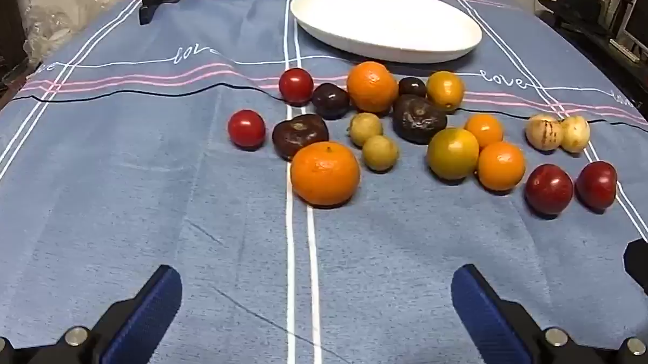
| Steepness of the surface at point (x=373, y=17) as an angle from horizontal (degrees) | 5° |
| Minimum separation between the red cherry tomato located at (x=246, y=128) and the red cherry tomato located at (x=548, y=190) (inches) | 8.0 inches |
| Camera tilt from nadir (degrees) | 41° |
